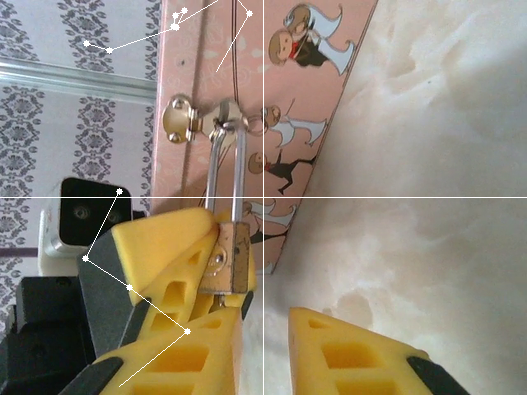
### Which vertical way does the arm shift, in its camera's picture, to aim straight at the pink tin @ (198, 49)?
up

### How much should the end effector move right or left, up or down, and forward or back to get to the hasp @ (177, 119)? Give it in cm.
3.8 to the left, 4.3 up, 7.4 forward

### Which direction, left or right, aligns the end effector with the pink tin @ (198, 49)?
left

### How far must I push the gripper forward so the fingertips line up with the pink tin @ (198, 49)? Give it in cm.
7.5

